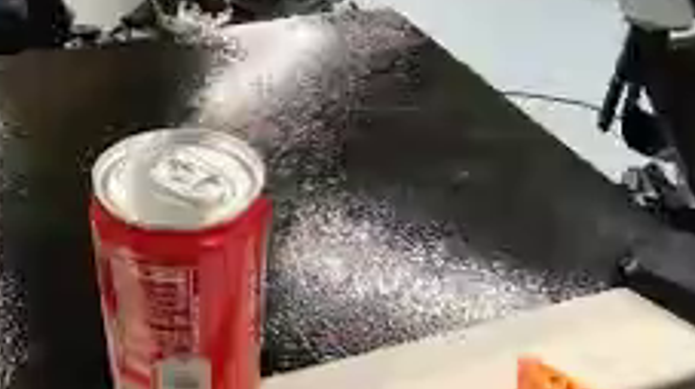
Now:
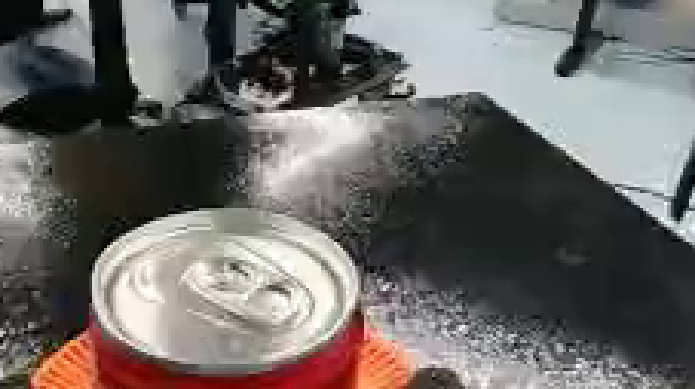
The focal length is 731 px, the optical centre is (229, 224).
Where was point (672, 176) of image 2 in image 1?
[603, 86]
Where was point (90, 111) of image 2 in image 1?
[23, 39]
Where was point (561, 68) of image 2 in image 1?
out of view
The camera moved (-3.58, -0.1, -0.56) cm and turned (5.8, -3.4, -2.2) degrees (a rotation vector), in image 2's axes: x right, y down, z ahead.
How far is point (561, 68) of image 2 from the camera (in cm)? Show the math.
In image 1: out of view, so can't triangulate
Estimated depth ≈ 288.3 cm
